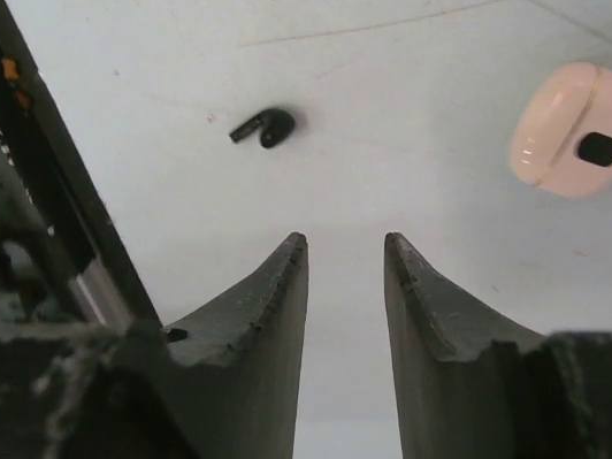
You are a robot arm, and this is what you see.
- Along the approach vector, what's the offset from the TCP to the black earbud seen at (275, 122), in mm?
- 76 millimeters
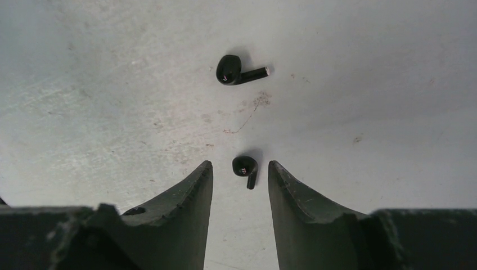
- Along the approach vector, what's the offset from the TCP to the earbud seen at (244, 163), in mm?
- 14 millimeters
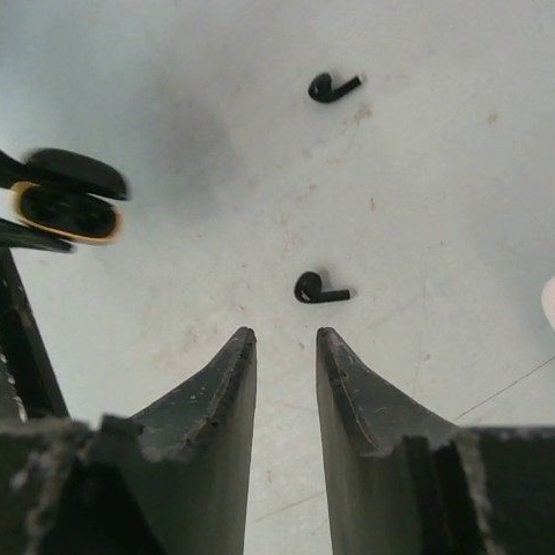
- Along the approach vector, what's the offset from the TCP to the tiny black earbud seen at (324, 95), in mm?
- 189 millimeters
